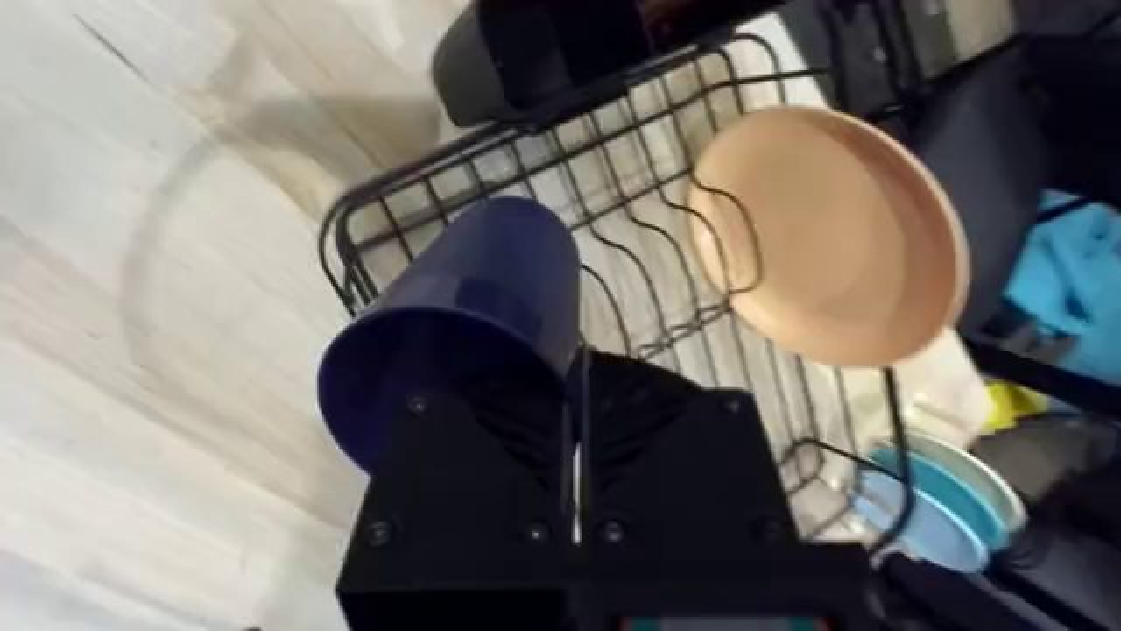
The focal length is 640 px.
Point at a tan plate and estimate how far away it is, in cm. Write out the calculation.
Location: (838, 237)
Opposite edges: (743, 117), (913, 353)
Span in the image = sqrt((913 - 743)^2 + (353 - 117)^2) = 291 px
True span: about 17.3 cm
Distance from the camera = focal length * true span / span in the image = 640 * 17.3 / 291 = 38.0 cm
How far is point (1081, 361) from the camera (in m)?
1.516
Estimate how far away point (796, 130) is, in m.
0.371
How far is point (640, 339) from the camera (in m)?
0.466
